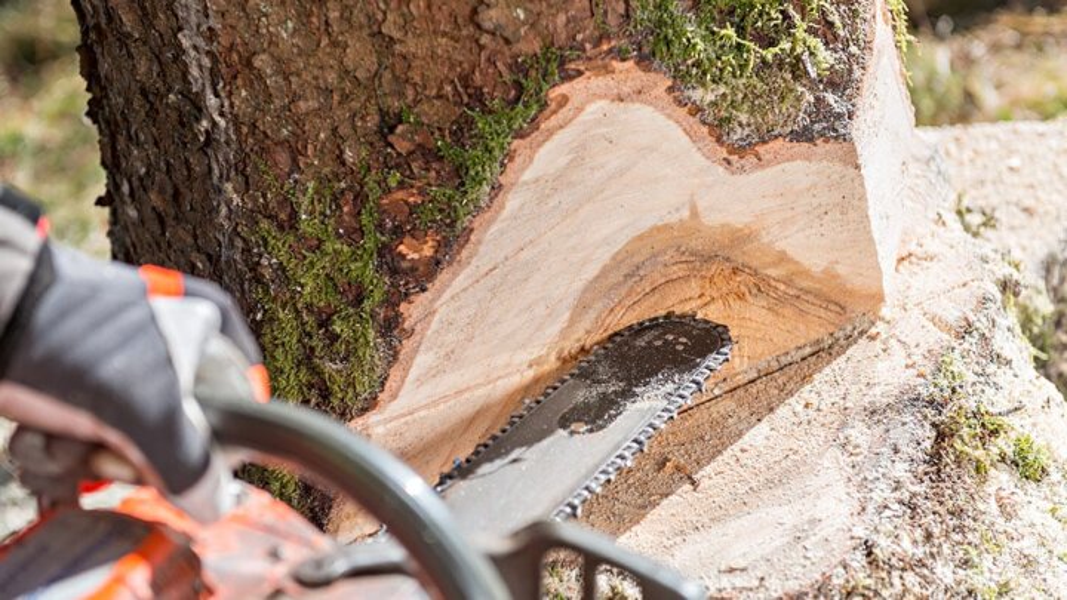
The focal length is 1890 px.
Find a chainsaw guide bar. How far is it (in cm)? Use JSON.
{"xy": [584, 425], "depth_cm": 121.8}
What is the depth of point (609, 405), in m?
1.24
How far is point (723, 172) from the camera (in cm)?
128.1
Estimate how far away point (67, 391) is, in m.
0.93
